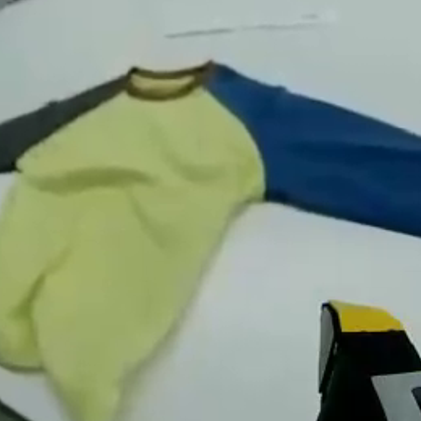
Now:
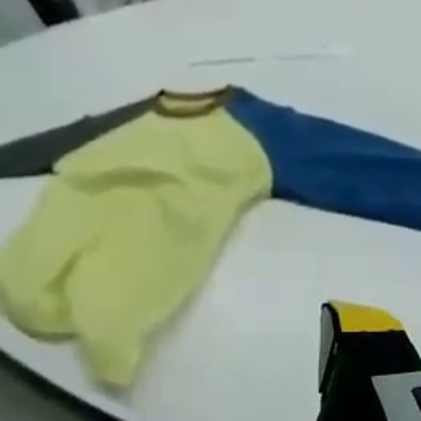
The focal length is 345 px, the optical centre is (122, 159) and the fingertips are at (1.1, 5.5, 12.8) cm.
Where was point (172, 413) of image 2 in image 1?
out of view
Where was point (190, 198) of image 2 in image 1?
[170, 200]
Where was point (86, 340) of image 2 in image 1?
[56, 376]
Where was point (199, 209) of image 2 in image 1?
[182, 214]
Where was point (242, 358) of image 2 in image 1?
[235, 395]
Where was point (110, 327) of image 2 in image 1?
[84, 362]
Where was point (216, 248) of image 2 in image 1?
[203, 263]
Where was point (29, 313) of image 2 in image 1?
out of view
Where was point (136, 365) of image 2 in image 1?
[116, 404]
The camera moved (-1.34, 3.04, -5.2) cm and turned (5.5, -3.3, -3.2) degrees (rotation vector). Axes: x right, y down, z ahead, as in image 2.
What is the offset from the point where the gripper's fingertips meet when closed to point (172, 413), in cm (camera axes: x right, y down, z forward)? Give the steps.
Match in image 1: out of view, so can't triangulate
Estimated depth ~ 20.2 cm
Right of the camera ~ 3.7 cm
Down from the camera ~ 18.9 cm
From the fingertips = (right, down, depth) - fingertips = (3.7, 18.9, 20.2) - (1.1, 5.5, 12.8) = (2.6, 13.4, 7.4) cm
Would closing now pinch that exact spot? no
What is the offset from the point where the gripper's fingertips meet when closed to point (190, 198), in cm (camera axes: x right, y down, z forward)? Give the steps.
Match in image 1: (170, 200)
Lens distortion: small
Without the rotation = (170, 200) rotated by (-5.5, 3.3, 3.2) degrees = (188, 238)
Parallax in y = 238 - 198 = 40 px
Pixels from centre = 238 - 159 = 79 px
Depth = (focal length * move down - pixels from centre * move ahead) / parallax = (345 * 3.04 - 79 * (-5.2)) / 40 = (1048.8 - (-410.8)) / 40 = 1459.6 / 40 = 36.5 cm
Right of the camera ~ 7.4 cm
Down from the camera ~ 4.2 cm
From the fingertips = (right, down, depth) - fingertips = (7.4, 4.2, 36.5) - (1.1, 5.5, 12.8) = (6.3, -1.3, 23.7) cm
Would closing now pinch that exact spot? no
